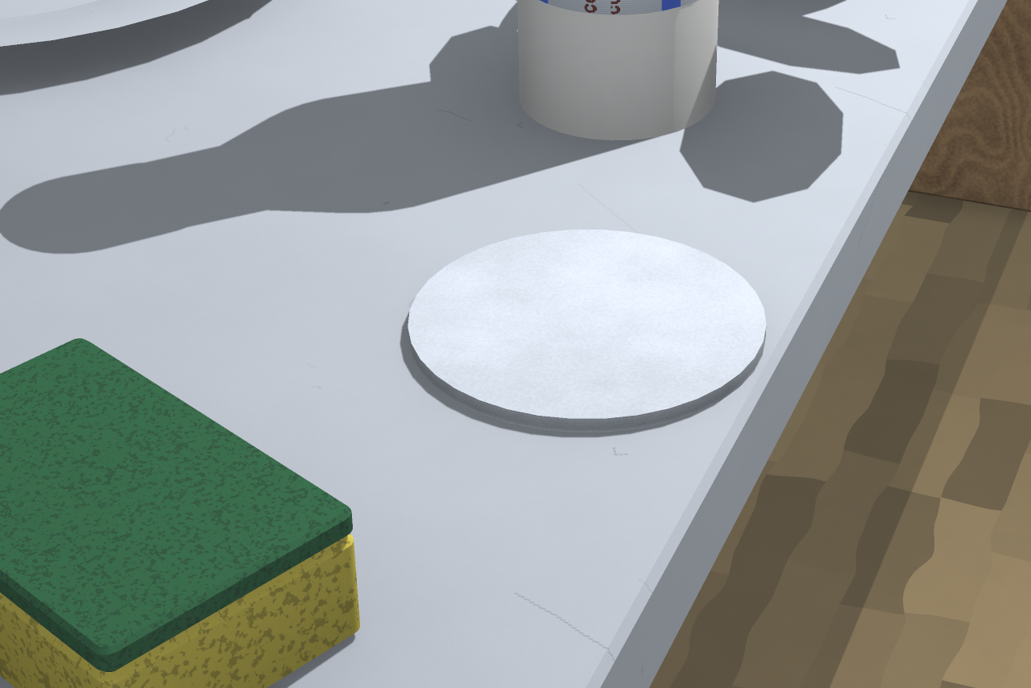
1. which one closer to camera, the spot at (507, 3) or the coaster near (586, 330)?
coaster near (586, 330)
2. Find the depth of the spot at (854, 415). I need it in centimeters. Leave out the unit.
174.3
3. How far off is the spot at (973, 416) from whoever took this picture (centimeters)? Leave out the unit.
173.9
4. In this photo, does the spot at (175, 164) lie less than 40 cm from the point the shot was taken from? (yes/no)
no
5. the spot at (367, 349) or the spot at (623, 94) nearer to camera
spot at (367, 349)
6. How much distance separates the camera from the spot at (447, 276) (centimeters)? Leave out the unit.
56.1
